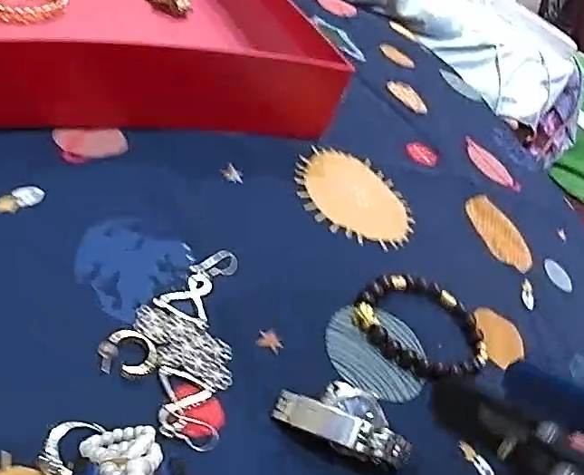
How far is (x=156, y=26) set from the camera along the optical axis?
14.44 inches

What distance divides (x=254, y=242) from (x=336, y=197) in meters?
0.066

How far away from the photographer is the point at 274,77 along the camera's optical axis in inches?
10.96

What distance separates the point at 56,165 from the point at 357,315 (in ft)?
0.485

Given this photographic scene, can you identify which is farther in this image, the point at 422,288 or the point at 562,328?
the point at 562,328

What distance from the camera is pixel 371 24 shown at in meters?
0.542

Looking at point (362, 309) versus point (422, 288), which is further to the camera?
point (422, 288)

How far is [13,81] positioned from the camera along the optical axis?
0.724ft

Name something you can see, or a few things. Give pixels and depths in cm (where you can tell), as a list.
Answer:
- silver watch (341, 424): 18.2 cm
- gold bangle (26, 0)
- silver mesh bracelet (183, 352)
- red tray (101, 98): 24.9 cm

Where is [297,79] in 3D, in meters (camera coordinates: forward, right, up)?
(0.285, 0.006, 0.082)

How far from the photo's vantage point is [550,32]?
31.45 inches

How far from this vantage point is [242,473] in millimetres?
170

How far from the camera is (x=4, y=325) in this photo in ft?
0.558

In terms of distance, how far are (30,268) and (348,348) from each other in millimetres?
130

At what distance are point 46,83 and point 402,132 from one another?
0.785 feet

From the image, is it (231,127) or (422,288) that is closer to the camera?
(422,288)

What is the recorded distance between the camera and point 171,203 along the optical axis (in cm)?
24.3

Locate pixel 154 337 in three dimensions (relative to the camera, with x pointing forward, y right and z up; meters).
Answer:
(0.192, -0.049, -0.036)
